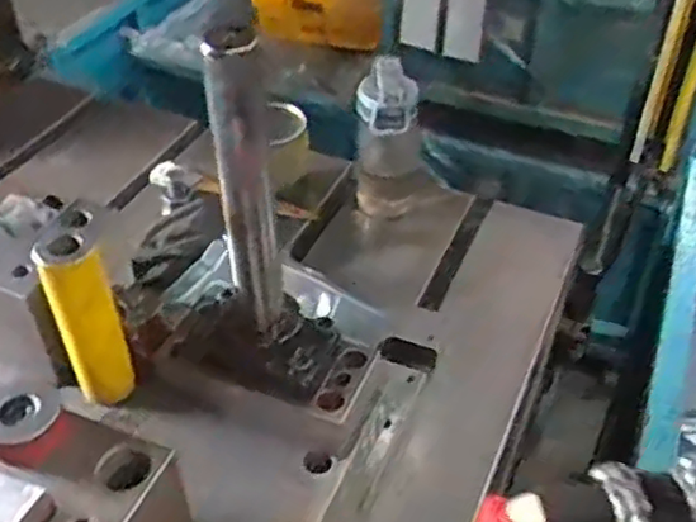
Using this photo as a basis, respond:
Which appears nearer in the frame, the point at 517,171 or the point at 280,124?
the point at 280,124

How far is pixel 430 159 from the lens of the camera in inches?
77.75

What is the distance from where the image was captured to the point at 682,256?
3.291 feet

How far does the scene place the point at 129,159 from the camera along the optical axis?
1.152 meters

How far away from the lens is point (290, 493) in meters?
0.566

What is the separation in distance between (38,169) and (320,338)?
708 mm

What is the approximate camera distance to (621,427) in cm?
155.8

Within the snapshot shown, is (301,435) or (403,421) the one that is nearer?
(301,435)

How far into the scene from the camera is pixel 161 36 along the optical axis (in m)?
2.340

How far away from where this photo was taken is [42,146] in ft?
3.641

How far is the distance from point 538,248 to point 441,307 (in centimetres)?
16.5

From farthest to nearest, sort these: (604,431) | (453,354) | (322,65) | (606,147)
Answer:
(322,65) > (606,147) > (604,431) > (453,354)

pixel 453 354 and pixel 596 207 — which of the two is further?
pixel 596 207

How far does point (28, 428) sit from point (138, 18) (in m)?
2.225

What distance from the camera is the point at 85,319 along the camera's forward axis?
56.2 cm

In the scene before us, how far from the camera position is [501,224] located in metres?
0.936

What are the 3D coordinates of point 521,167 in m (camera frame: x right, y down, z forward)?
(0.413, -0.222, 1.922)

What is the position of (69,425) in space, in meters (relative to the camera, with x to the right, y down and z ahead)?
(-0.158, 0.093, 0.471)

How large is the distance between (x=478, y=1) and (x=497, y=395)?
3.276 ft

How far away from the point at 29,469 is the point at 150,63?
6.488 feet

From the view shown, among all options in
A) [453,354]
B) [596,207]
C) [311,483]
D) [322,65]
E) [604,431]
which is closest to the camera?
[311,483]

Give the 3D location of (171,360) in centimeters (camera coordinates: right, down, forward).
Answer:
(-12.5, 7.1, 58.9)

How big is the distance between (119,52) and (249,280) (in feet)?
6.280
